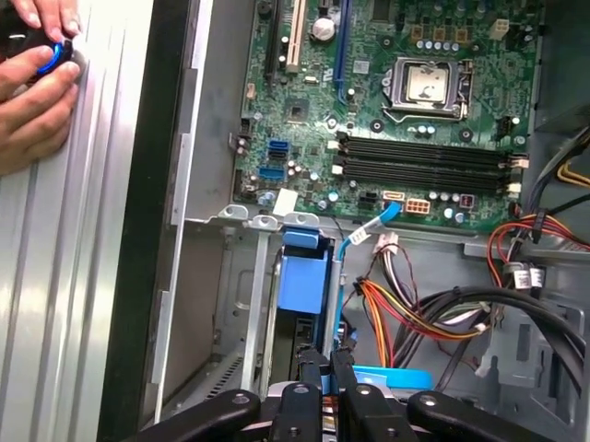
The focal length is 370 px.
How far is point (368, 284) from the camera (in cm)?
28.1
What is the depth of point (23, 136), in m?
0.33
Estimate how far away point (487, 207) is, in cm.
30.8
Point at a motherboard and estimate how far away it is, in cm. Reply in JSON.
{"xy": [382, 101], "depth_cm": 32.1}
